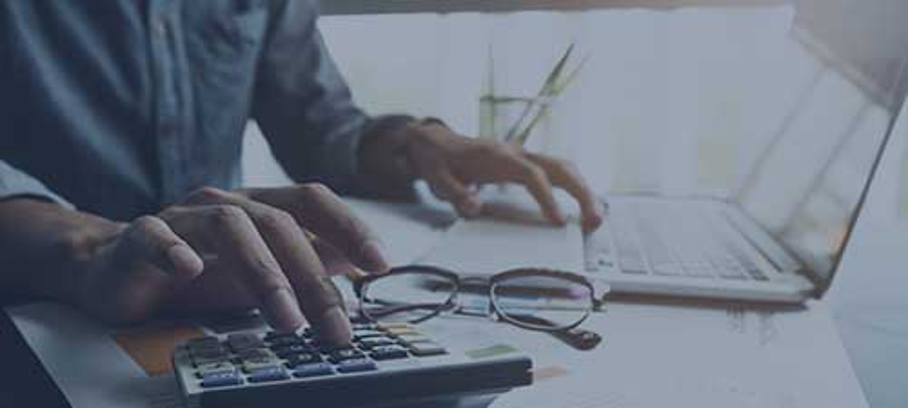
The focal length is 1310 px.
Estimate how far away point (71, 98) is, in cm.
95.1
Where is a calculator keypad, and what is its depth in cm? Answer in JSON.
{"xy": [302, 354], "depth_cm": 59.7}
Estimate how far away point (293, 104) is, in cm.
112.1
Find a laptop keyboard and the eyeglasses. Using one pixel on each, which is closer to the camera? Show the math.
Laptop keyboard: pixel (676, 245), depth ~ 84.4 cm
Eyeglasses: pixel (485, 300), depth ~ 72.9 cm
Compare the depths: 72.9 < 84.4
Answer: eyeglasses
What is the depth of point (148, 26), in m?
0.969
